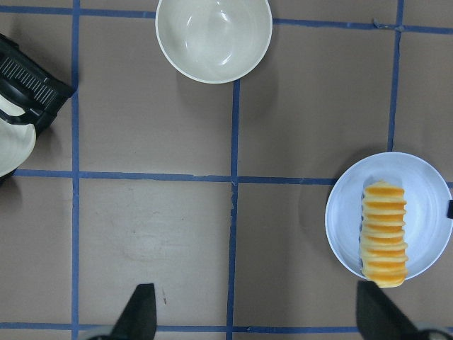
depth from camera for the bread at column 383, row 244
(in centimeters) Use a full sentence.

From the lens, the bread at column 383, row 244 is about 47.0 cm away.

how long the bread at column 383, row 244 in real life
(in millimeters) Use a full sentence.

The actual length of the bread at column 383, row 244 is close to 154 mm.

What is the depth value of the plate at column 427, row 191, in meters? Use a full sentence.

The plate at column 427, row 191 has a depth from the camera of 0.514 m.

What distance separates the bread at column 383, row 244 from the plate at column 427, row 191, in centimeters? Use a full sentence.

The distance from the bread at column 383, row 244 to the plate at column 427, row 191 is 12.4 cm.

